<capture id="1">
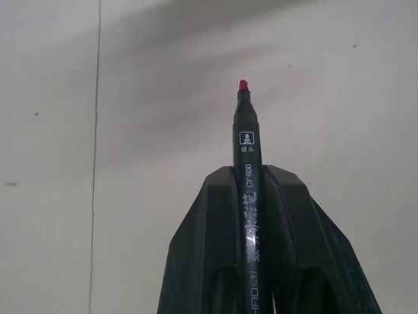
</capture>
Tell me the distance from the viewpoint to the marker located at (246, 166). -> 3.4 inches
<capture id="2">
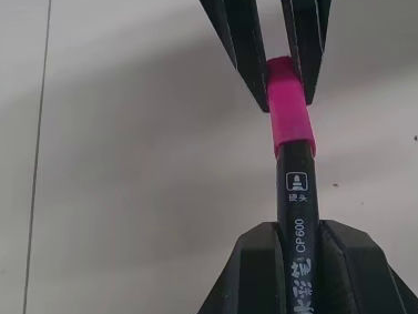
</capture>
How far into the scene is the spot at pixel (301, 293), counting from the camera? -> 3.0 inches
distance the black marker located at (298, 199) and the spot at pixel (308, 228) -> 0.3 inches
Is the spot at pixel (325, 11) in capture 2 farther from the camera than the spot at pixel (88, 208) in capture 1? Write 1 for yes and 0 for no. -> 0
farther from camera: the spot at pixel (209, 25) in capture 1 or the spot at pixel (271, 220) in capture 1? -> the spot at pixel (209, 25) in capture 1
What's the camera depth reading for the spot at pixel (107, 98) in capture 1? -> 10.9 inches
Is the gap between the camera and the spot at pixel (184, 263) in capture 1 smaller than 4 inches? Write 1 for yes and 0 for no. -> 1
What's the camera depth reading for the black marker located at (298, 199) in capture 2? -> 3.5 inches
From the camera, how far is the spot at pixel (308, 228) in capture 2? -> 3.3 inches
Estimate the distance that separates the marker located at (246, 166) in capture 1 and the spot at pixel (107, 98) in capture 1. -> 8.8 inches
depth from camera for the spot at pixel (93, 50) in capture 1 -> 11.9 inches
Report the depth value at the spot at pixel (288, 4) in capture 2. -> 4.1 inches
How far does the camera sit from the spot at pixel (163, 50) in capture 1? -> 10.8 inches
